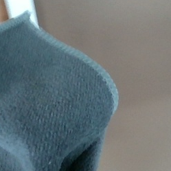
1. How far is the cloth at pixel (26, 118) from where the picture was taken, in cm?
14.6 cm
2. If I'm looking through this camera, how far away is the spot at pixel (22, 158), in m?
0.140 m
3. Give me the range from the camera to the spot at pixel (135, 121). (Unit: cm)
45.6 cm
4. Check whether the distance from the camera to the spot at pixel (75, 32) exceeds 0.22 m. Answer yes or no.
Yes
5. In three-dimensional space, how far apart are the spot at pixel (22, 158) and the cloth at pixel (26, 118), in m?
0.021 m
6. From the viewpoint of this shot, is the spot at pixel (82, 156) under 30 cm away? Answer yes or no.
Yes
